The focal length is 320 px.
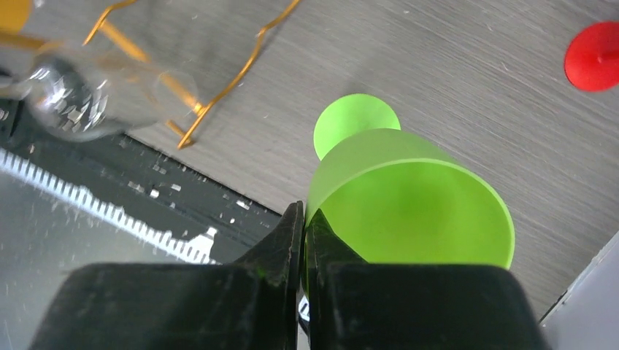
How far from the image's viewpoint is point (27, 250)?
1.542ft

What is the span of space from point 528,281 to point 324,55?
40.6cm

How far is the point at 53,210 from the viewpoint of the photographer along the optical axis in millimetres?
451

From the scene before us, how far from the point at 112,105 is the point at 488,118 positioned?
1.271ft

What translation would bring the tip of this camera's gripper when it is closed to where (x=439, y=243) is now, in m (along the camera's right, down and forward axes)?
(0.065, 0.016, 0.003)

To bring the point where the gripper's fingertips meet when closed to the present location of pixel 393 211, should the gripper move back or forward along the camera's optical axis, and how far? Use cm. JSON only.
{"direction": "forward", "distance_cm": 2.1}

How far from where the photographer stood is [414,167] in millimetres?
162

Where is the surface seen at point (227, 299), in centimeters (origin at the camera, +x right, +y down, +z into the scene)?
(-0.9, 1.3, 3.2)

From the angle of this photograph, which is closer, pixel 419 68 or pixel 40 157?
pixel 419 68

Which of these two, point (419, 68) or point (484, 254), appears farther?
point (419, 68)

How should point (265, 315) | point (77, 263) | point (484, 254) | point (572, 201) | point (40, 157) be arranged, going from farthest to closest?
point (77, 263)
point (40, 157)
point (572, 201)
point (484, 254)
point (265, 315)

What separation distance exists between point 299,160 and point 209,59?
168mm

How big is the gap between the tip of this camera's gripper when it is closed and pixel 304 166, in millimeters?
264

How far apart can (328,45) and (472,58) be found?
168mm

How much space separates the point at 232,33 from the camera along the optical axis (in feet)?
1.24

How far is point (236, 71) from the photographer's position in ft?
1.28

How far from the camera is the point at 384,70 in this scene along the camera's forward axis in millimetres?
376

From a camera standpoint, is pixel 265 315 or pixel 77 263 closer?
pixel 265 315

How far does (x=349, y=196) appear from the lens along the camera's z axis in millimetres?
173

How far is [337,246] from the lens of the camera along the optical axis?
0.09 m

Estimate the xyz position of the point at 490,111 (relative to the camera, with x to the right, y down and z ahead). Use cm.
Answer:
(21.6, -7.7, 37.8)

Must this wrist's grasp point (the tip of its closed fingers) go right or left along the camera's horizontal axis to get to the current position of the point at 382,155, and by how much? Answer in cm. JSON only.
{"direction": "right", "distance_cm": 2.9}

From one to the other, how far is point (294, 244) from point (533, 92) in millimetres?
401

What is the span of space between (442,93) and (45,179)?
54.6 centimetres

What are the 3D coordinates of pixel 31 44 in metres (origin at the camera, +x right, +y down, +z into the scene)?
(-0.195, -0.091, 0.218)

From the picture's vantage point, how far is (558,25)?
35.0 cm

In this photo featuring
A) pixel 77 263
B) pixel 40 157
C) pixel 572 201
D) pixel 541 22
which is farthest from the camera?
pixel 77 263
